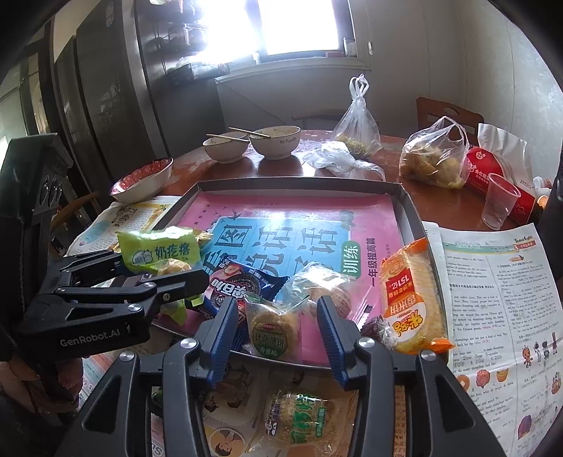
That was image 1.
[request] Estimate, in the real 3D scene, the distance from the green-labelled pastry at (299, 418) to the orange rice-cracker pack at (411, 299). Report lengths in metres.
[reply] 0.108 m or so.
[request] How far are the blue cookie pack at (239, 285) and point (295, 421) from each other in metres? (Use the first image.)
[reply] About 0.111 m.
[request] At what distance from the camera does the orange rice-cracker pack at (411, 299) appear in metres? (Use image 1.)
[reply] Roughly 0.128 m from the viewpoint.
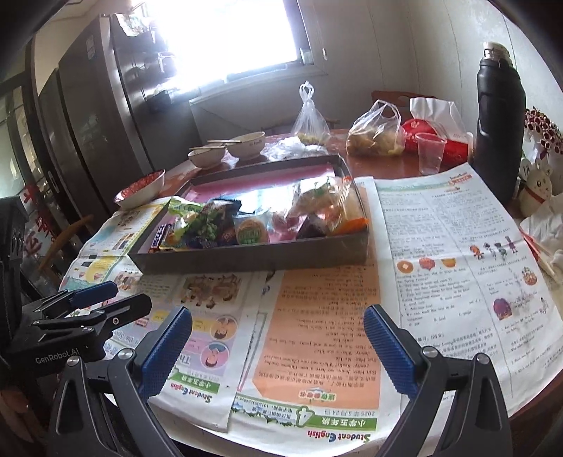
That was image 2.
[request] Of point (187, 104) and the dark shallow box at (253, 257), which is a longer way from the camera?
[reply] Probably point (187, 104).
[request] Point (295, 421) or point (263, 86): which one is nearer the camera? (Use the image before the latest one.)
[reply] Point (295, 421) is in front.
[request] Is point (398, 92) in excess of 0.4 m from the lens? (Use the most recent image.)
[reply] yes
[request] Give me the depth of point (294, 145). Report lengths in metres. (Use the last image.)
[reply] It's roughly 0.422 m from the lens.
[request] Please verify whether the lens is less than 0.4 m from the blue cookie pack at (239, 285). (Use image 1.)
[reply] yes
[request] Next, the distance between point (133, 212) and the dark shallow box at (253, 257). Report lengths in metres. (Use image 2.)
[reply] About 0.442 m, straight-line.
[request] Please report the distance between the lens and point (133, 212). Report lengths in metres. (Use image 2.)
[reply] 0.463 m, roughly.
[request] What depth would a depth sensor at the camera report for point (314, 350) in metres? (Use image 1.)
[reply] About 0.147 m from the camera.
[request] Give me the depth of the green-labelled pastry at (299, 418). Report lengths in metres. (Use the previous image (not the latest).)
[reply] That's 0.094 m.
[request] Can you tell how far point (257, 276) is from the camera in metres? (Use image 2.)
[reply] Looks like 0.229 m.
